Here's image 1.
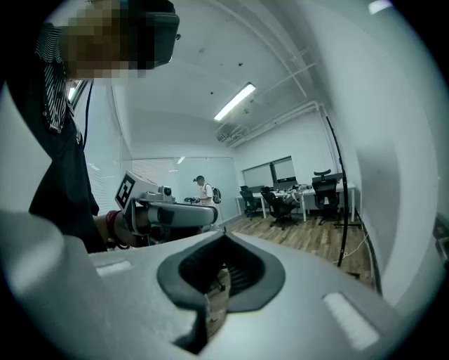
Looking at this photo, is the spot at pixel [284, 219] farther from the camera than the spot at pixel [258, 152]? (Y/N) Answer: N
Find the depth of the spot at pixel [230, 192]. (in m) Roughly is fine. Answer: about 4.2 m
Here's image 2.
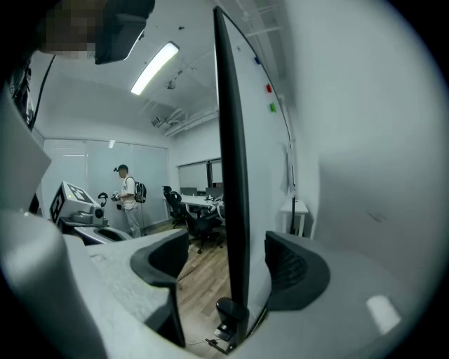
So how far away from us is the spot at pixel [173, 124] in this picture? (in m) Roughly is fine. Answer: about 3.0 m
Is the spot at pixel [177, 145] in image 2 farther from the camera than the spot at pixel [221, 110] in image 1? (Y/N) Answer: Y
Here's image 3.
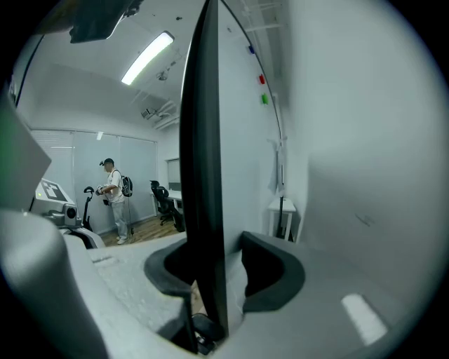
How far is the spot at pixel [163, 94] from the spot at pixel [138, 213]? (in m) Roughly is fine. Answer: about 3.6 m
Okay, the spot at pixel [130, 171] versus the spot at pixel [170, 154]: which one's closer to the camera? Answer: the spot at pixel [130, 171]
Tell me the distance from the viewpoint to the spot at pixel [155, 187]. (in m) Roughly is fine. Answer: about 2.3 m
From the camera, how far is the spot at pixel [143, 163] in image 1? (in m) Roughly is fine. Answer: about 2.5 m
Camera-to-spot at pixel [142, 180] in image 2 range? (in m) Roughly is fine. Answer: about 2.6 m
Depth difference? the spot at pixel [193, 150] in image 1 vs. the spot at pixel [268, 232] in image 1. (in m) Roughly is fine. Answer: about 1.2 m
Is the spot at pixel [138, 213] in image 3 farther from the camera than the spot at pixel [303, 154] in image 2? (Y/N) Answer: Y
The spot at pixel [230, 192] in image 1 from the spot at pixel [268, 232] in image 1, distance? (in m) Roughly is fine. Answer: about 2.2 m
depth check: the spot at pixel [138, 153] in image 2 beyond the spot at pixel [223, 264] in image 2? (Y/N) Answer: Y
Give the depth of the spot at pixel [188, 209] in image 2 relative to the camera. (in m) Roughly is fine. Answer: about 2.5 m
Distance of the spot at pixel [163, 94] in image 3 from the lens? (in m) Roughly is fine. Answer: about 2.3 m
